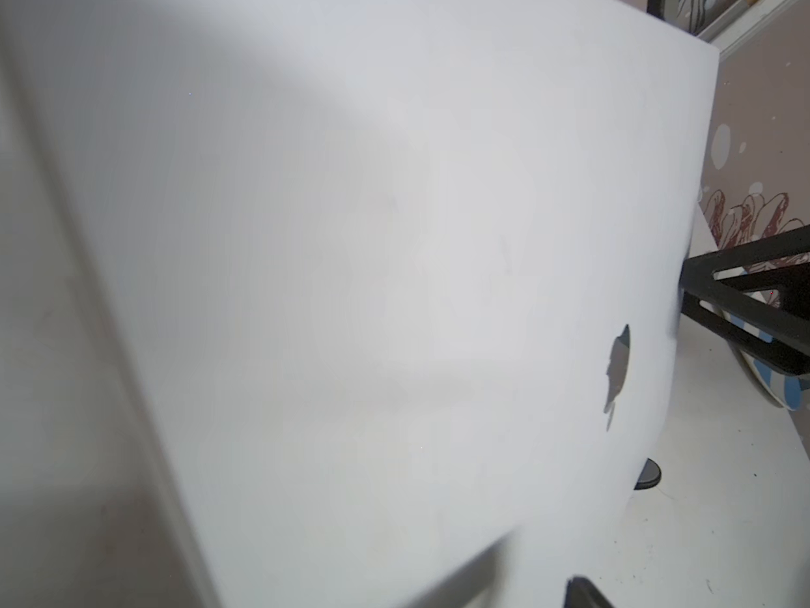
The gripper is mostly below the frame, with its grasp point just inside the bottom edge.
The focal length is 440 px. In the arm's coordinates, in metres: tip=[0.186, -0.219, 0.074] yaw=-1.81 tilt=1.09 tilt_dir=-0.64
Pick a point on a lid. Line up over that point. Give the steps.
Lid: pixel (379, 301)
Where the gripper would land: (422, 593)
Offset right in the picture ≈ -0.040 m
Offset up in the picture ≈ 0.032 m
Picture right, in the arm's axes = (cos(yaw), sin(yaw)) = (cos(-1.81), sin(-1.81)) = (-0.237, -0.972)
Picture up, in the arm's axes = (-sin(yaw), cos(yaw)) = (0.972, -0.237)
Move = offset right · picture right + offset up · picture up = -0.040 · (-0.237, -0.972) + 0.032 · (0.972, -0.237) = (0.041, 0.031) m
New position = tip + move = (0.186, -0.219) + (0.041, 0.031) = (0.227, -0.188) m
Length of the move = √(0.041² + 0.031²) = 0.051 m
Lined up before moving (within 0.02 m)? 0.051 ≥ 0.02, so no
